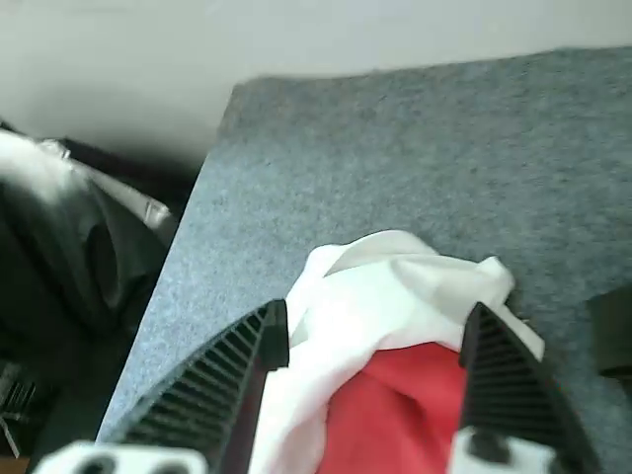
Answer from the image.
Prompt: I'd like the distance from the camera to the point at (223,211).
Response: 50.0 centimeters

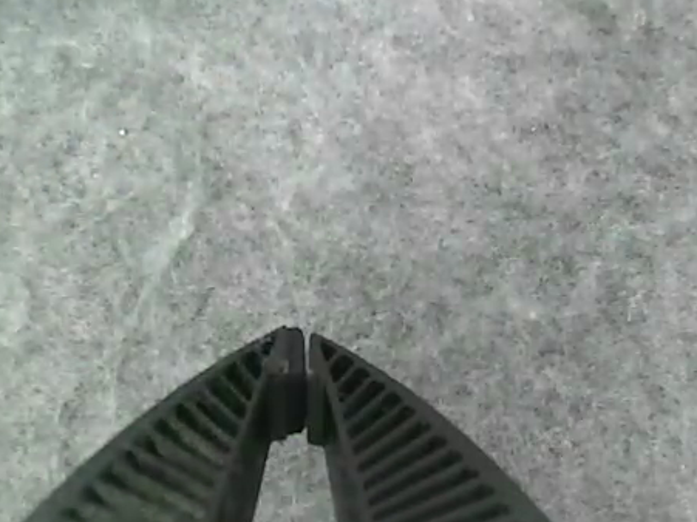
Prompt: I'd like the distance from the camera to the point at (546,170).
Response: 15.5 centimeters

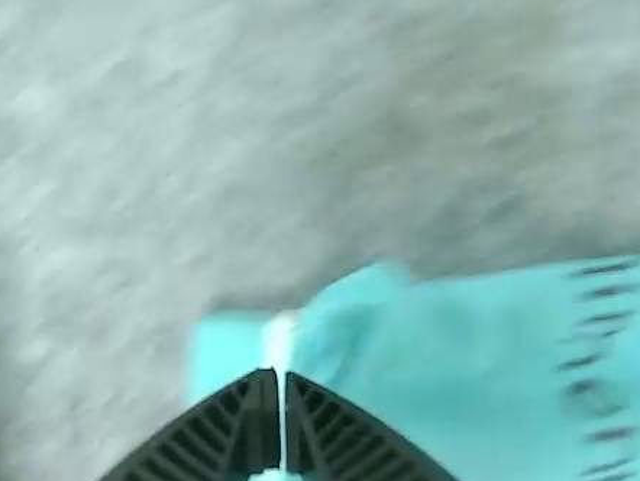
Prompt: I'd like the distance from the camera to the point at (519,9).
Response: 16.4 centimeters

